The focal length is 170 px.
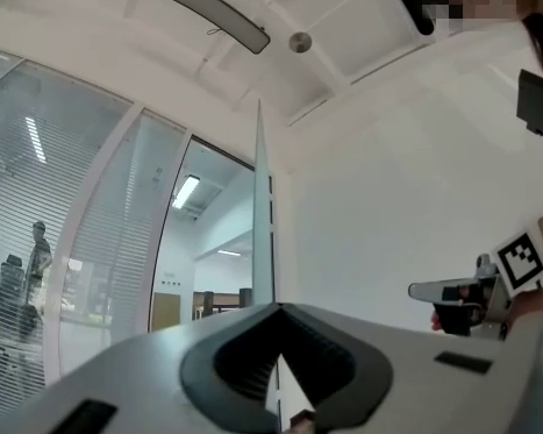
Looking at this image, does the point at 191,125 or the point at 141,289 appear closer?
the point at 141,289

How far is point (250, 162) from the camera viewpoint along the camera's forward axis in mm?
1704

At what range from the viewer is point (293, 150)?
2284 millimetres

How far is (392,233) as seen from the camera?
1.073 meters

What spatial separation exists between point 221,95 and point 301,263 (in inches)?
79.48

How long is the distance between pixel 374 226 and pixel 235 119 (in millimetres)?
1737

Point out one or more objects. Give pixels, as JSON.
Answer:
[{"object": "door", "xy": [262, 223]}]

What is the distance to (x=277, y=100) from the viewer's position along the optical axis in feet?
7.955

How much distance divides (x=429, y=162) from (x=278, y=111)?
2336mm

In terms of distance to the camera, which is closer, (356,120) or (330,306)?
(330,306)

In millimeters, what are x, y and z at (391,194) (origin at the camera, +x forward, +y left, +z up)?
(1147, -899, 169)

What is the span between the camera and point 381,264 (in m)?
1.067

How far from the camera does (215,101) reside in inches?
64.94

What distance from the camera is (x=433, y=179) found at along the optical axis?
928 millimetres

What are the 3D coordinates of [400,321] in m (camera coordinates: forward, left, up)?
(0.855, -0.815, -0.677)

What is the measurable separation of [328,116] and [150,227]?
88.19 inches

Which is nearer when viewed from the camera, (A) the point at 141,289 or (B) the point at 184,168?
(A) the point at 141,289

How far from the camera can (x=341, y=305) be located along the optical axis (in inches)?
46.92
